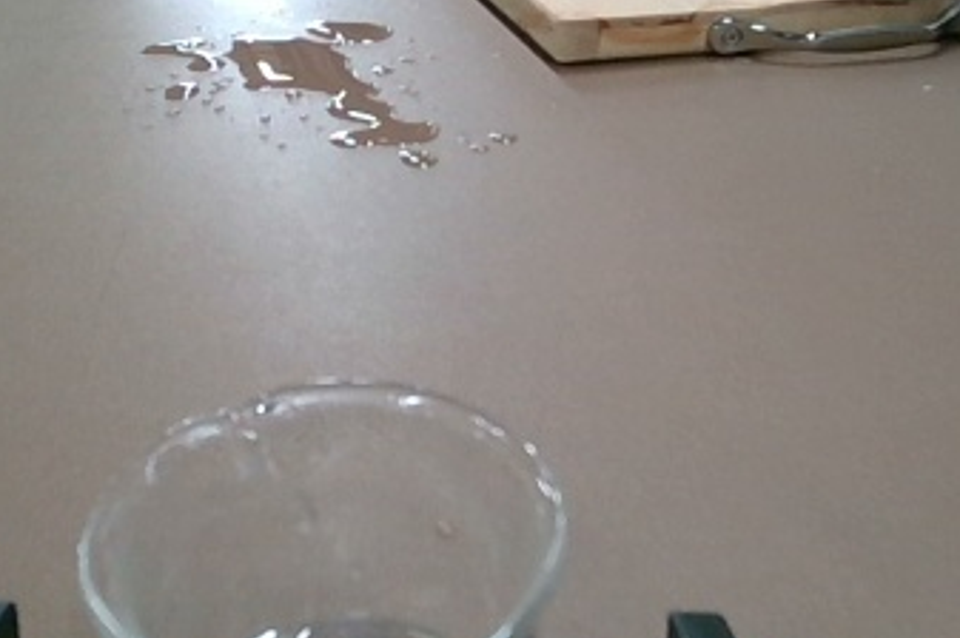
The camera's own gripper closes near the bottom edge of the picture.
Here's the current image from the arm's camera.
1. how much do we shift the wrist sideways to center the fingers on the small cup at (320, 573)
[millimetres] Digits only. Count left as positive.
+7
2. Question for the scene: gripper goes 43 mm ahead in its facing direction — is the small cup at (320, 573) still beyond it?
No
